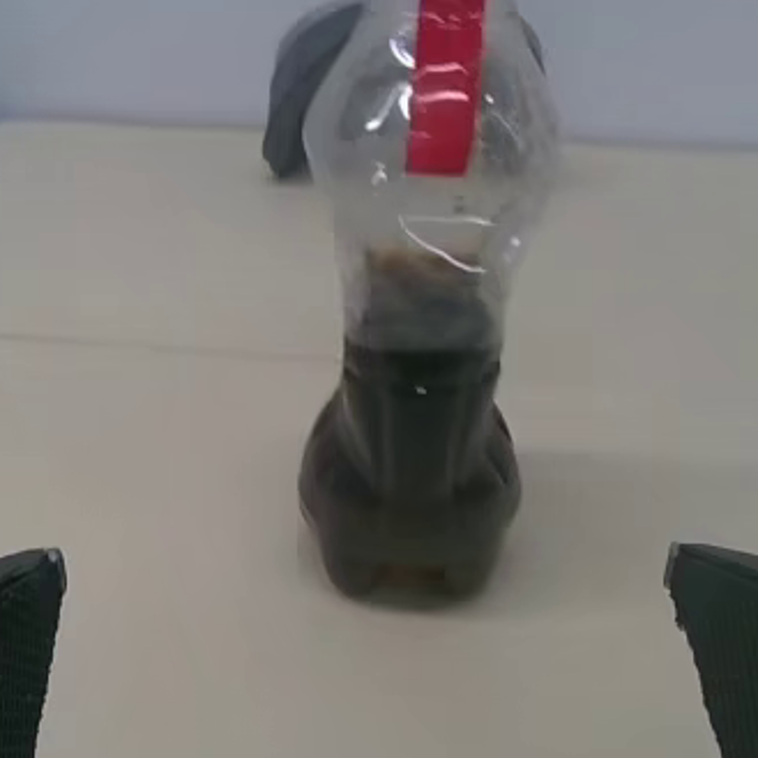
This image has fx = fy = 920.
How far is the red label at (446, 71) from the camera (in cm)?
16.3
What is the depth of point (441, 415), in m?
0.199
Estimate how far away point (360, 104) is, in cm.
17.1
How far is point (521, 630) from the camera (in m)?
0.229
